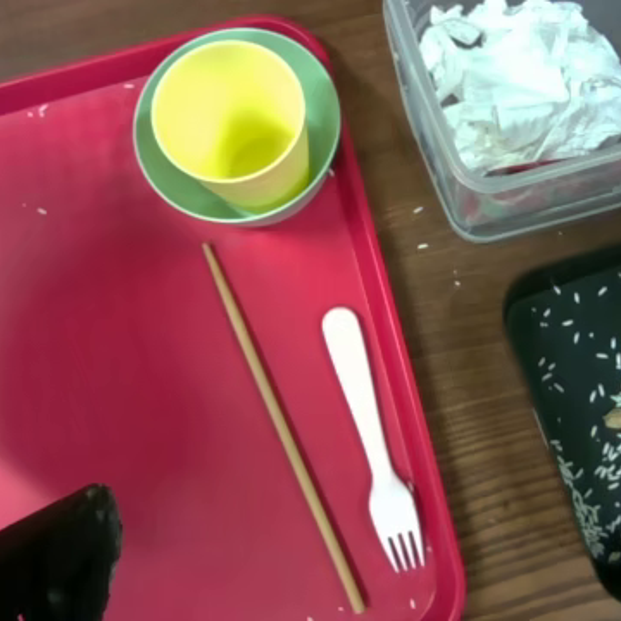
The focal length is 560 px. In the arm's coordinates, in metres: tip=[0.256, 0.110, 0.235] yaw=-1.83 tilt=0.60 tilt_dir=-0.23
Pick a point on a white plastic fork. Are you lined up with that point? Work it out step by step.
White plastic fork: at (394, 511)
Where the gripper would land if it went straight down: (394, 436)
Offset right in the picture ≈ 0.001 m
Offset up in the picture ≈ -0.042 m
Picture right, in the arm's axes = (cos(yaw), sin(yaw)) = (cos(-1.83), sin(-1.83)) = (-0.256, -0.967)
Picture up, in the arm's axes = (-sin(yaw), cos(yaw)) = (0.967, -0.256)
Move = offset right · picture right + offset up · picture up = 0.001 · (-0.256, -0.967) + (-0.042) · (0.967, -0.256) = (-0.041, 0.010) m
Target = tip + move = (0.256, 0.110) + (-0.041, 0.010) = (0.215, 0.120) m
Distance to move = √((-0.041)² + 0.010²) = 0.042 m
Lined up (within 0.02 m)? 0.042 ≥ 0.02, so no
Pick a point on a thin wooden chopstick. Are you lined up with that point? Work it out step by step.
Thin wooden chopstick: at (347, 578)
Where the gripper would land if it went straight down: (394, 436)
Offset right in the picture ≈ -0.026 m
Offset up in the picture ≈ -0.080 m
Picture right, in the arm's axes = (cos(yaw), sin(yaw)) = (cos(-1.83), sin(-1.83)) = (-0.256, -0.967)
Picture up, in the arm's axes = (-sin(yaw), cos(yaw)) = (0.967, -0.256)
Move = offset right · picture right + offset up · picture up = -0.026 · (-0.256, -0.967) + (-0.080) · (0.967, -0.256) = (-0.071, 0.046) m
Target = tip + move = (0.256, 0.110) + (-0.071, 0.046) = (0.185, 0.156) m
Distance to move = √((-0.071)² + 0.046²) = 0.085 m
Lined up (within 0.02 m)? 0.085 ≥ 0.02, so no
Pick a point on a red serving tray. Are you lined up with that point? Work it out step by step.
Red serving tray: at (78, 382)
Where the gripper would land if it went straight down: (394, 436)
Offset right in the picture ≈ -0.196 m
Offset up in the picture ≈ 0.031 m
Picture right, in the arm's axes = (cos(yaw), sin(yaw)) = (cos(-1.83), sin(-1.83)) = (-0.256, -0.967)
Picture up, in the arm's axes = (-sin(yaw), cos(yaw)) = (0.967, -0.256)
Move = offset right · picture right + offset up · picture up = -0.196 · (-0.256, -0.967) + 0.031 · (0.967, -0.256) = (0.080, 0.182) m
Target = tip + move = (0.256, 0.110) + (0.080, 0.182) = (0.336, 0.292) m
Distance to move = √(0.080² + 0.182²) = 0.199 m
Lined up (within 0.02 m)? 0.199 ≥ 0.02, so no
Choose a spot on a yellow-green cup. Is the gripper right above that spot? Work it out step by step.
Yellow-green cup: at (228, 112)
Where the gripper would land if it went straight down: (394, 436)
Offset right in the picture ≈ -0.095 m
Offset up in the picture ≈ 0.181 m
Picture right, in the arm's axes = (cos(yaw), sin(yaw)) = (cos(-1.83), sin(-1.83)) = (-0.256, -0.967)
Picture up, in the arm's axes = (-sin(yaw), cos(yaw)) = (0.967, -0.256)
Move = offset right · picture right + offset up · picture up = -0.095 · (-0.256, -0.967) + 0.181 · (0.967, -0.256) = (0.199, 0.046) m
Target = tip + move = (0.256, 0.110) + (0.199, 0.046) = (0.455, 0.156) m
Distance to move = √(0.199² + 0.046²) = 0.204 m
Lined up (within 0.02 m)? 0.204 ≥ 0.02, so no
